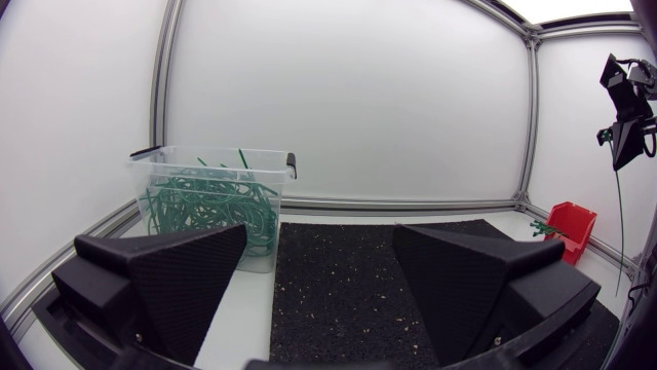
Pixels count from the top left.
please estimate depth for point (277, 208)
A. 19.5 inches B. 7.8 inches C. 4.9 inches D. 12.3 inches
D
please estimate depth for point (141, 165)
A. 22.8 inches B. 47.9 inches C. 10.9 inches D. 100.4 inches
C
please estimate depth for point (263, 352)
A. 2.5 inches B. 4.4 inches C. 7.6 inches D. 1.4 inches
C
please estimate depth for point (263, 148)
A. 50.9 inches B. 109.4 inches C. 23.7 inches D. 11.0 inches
C
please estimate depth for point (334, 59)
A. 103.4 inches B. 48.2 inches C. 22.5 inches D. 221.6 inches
C
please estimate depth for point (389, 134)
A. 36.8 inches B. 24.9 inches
B
